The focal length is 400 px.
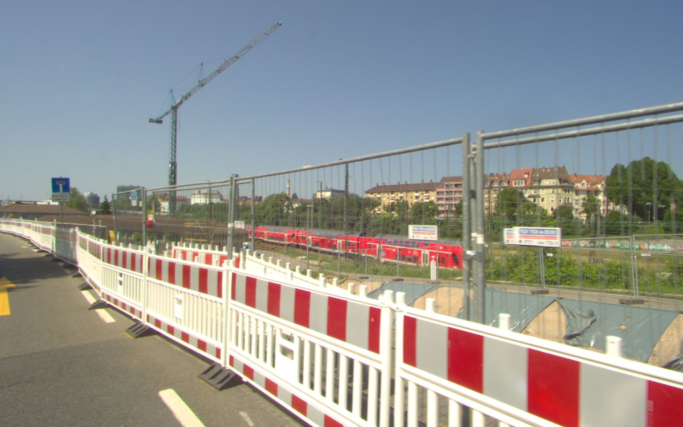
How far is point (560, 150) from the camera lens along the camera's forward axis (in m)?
2.18

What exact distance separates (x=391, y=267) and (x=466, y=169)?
32.2 metres

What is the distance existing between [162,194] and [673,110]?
7.00 m

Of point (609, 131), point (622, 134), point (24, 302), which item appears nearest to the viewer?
point (609, 131)

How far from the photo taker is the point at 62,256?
13067 millimetres

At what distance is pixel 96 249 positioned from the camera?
298 inches

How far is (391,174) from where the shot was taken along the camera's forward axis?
112 inches

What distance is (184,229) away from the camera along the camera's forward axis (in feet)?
216

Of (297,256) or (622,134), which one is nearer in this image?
(622,134)

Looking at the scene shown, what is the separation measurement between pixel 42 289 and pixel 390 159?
893 cm

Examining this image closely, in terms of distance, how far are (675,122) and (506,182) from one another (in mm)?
772

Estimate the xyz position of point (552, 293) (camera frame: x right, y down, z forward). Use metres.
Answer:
(8.43, 3.05, 15.76)

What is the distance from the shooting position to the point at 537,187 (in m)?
2.11

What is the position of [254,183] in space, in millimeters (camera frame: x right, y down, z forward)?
(-1106, -376, 5142)

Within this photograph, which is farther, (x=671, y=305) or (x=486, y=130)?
(x=671, y=305)

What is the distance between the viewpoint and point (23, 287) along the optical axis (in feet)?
28.2

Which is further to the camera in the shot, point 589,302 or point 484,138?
point 589,302

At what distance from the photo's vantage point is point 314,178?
145 inches

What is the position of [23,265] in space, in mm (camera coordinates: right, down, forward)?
(-9463, 1504, 12058)

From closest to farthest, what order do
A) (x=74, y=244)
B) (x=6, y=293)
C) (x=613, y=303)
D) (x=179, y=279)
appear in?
(x=179, y=279)
(x=6, y=293)
(x=74, y=244)
(x=613, y=303)

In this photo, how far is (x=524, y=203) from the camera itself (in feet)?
7.27

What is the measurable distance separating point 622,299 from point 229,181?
14.4m

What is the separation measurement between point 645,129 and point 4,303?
9.21m
